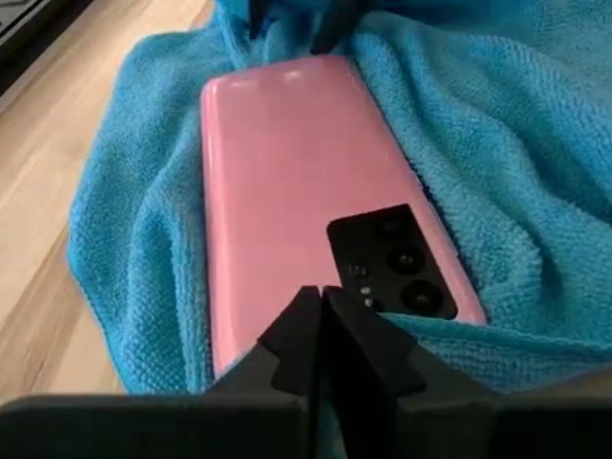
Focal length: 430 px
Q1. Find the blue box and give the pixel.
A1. I can't find the blue box in this picture.

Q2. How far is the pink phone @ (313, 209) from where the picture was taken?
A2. Its depth is about 13.7 centimetres.

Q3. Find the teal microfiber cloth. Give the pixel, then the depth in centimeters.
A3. (516, 164), 14.0 centimetres

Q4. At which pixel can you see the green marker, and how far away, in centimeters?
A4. There isn't a green marker in this view.

